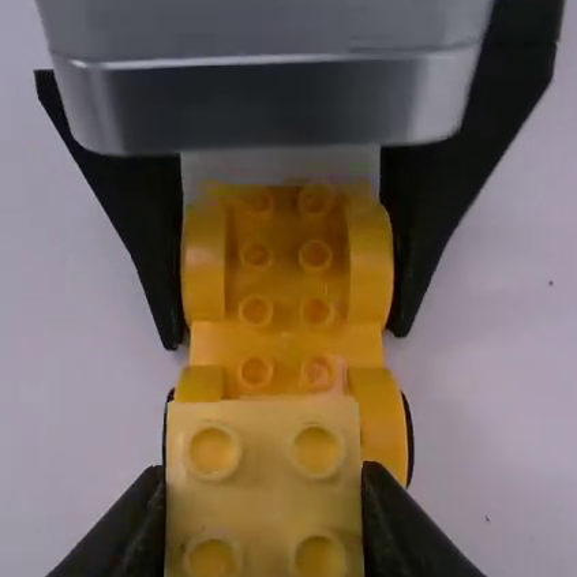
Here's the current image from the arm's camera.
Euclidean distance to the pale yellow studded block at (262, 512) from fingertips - 7 mm
